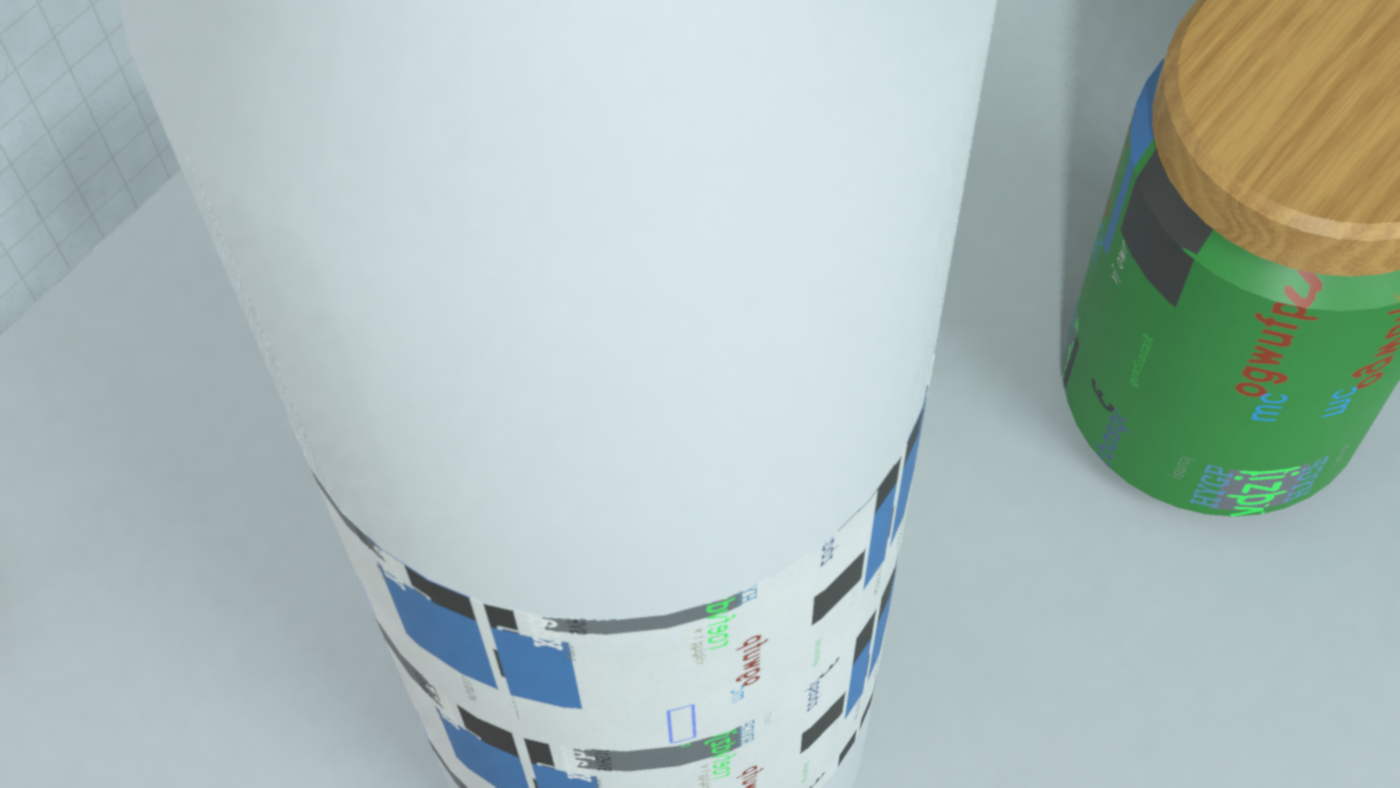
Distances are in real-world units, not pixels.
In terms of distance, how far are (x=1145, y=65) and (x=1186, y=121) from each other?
0.148m

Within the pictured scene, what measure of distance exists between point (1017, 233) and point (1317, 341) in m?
0.115

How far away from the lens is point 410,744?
0.395 metres

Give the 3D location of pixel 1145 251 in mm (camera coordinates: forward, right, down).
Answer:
(355, 81, -26)

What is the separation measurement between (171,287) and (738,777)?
0.207m

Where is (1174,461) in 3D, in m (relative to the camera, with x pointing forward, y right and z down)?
(0.396, 0.096, 0.014)

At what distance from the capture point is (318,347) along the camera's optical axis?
198 mm

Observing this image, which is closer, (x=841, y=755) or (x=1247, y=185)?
(x=1247, y=185)

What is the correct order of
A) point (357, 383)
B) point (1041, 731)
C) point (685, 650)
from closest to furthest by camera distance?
point (357, 383) → point (685, 650) → point (1041, 731)

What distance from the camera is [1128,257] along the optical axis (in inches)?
14.29

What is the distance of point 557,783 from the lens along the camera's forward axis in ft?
0.999

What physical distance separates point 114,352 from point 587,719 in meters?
0.210

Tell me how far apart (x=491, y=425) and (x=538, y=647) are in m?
0.062

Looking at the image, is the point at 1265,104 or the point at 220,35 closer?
the point at 220,35

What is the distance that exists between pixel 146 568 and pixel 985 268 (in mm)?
197

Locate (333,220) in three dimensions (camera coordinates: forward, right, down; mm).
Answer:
(174, -33, -15)

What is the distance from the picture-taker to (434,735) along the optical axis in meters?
0.328

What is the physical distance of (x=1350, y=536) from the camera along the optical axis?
41.3cm

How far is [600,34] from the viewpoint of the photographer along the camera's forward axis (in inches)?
6.30

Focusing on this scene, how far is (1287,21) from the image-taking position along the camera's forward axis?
0.341m

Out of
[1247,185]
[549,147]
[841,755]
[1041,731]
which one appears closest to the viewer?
[549,147]

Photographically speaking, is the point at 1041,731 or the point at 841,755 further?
the point at 1041,731

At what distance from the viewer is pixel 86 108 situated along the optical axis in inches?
30.11
